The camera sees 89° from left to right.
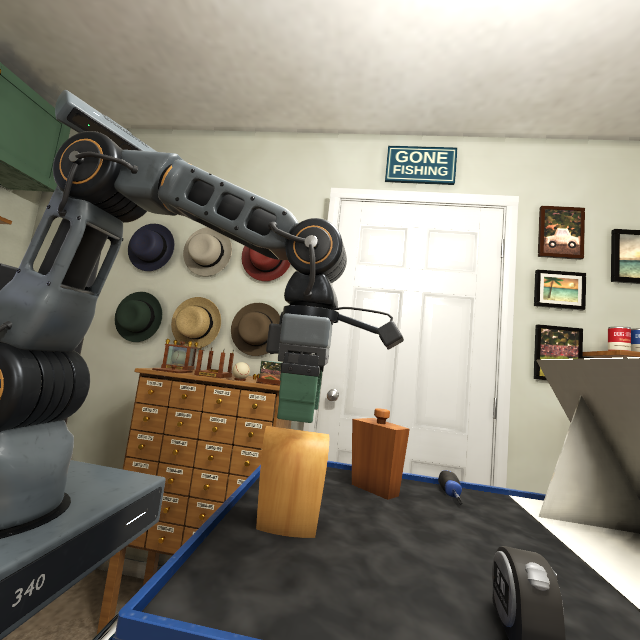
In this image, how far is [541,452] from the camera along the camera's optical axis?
149.9 centimetres

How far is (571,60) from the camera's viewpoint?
1273 millimetres

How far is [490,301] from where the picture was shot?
151.4cm

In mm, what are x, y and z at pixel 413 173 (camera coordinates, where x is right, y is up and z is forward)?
(496, 777, 1728)

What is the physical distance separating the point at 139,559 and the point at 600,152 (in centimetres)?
310.8

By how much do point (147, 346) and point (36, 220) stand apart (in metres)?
1.098

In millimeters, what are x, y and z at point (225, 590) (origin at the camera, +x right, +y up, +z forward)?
(-86, -246, 296)

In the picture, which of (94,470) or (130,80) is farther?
(130,80)

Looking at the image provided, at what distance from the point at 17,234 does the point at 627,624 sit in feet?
8.871

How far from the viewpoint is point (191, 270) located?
179.7 centimetres

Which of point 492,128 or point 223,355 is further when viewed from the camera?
point 492,128

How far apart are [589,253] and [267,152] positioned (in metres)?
1.758

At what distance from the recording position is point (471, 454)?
1437mm

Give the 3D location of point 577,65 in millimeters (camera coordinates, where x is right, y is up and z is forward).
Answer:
(1020, 1008, 1290)

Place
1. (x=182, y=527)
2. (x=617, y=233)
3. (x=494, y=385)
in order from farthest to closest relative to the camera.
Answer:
(x=617, y=233), (x=494, y=385), (x=182, y=527)

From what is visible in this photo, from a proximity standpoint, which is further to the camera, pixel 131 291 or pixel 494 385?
pixel 131 291

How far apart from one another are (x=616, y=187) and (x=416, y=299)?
45.58 inches

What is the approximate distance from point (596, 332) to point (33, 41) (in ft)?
9.534

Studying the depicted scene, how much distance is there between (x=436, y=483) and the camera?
646 millimetres

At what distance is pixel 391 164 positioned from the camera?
1.748 meters

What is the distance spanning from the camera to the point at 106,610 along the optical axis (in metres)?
1.296

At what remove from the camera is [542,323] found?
1.573m

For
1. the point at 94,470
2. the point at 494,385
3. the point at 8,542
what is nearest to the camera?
the point at 8,542
